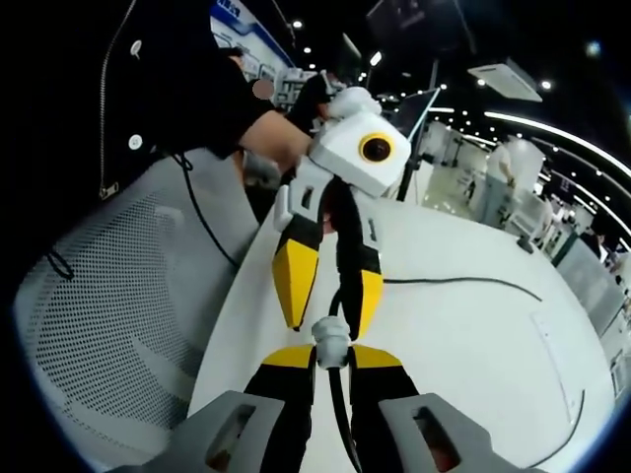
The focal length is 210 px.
How far off is the surface at (397, 231) from whoever took this picture?
=> around 457 millimetres
Find the distance between the surface at (182, 264) and the surface at (194, 262).
=> around 19 millimetres
How far back from the lens is the surface at (182, 264)?
=> around 195 millimetres
the depth at the surface at (147, 250)?
=> around 150 millimetres
How long would a straight line from the surface at (203, 216) to the surface at (398, 329) be?
=> around 291 millimetres
From the camera's viewpoint, is the surface at (194, 262) closer in than the surface at (210, 210)?
=> yep
